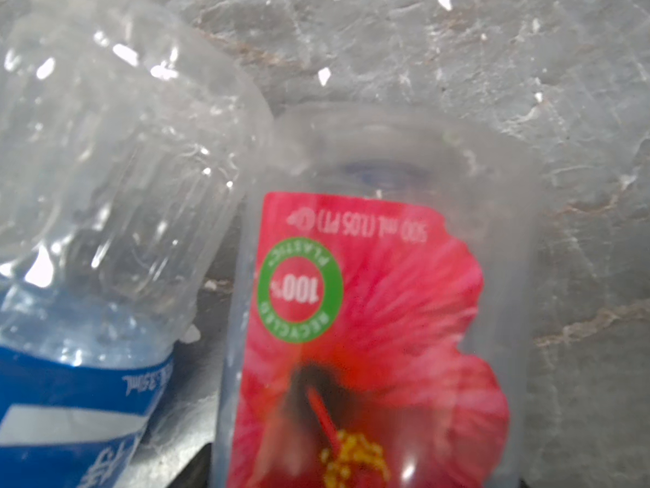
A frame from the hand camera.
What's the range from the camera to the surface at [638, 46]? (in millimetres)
It's roughly 122 millimetres from the lens.
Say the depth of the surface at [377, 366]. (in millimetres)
The depth is 59 millimetres.
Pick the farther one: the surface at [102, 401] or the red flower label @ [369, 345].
The surface at [102, 401] is farther.
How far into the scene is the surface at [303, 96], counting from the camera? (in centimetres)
Roughly 13.4 centimetres.
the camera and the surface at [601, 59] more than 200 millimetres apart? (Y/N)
N
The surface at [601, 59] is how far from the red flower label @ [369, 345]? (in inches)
Estimated: 5.3 inches.
